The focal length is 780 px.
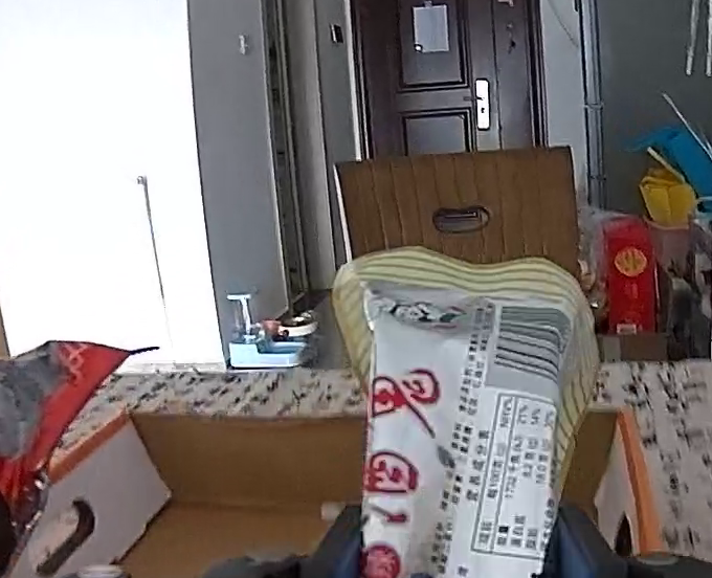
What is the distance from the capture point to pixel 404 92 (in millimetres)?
4804

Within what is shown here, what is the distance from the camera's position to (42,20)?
113.30 inches

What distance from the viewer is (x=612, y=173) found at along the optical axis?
2.948m

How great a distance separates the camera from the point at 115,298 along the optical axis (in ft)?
10.100

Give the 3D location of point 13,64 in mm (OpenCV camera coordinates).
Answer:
(-1451, -942, 2952)

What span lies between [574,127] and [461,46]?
2.823ft

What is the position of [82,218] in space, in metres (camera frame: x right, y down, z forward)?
(-1.115, -0.294, 3.029)

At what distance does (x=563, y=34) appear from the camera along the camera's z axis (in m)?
4.458

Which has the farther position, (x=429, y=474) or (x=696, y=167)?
(x=696, y=167)

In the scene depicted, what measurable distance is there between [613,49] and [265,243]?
1720 mm

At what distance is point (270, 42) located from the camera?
146.07 inches

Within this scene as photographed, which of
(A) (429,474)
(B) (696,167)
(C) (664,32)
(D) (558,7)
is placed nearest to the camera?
(A) (429,474)

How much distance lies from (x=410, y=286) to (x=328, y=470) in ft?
1.216

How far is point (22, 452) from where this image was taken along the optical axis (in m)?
0.199

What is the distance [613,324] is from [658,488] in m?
1.493

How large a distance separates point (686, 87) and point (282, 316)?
202.6cm

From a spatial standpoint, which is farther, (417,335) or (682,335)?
(682,335)

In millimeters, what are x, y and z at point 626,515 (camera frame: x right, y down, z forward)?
(130, 110, 352)

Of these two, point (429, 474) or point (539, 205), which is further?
point (539, 205)

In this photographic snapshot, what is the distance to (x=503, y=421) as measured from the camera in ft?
0.380

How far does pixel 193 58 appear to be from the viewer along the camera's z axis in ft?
9.245

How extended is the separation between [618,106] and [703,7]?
53.6 cm

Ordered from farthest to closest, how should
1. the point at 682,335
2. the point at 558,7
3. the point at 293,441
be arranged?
the point at 558,7, the point at 682,335, the point at 293,441
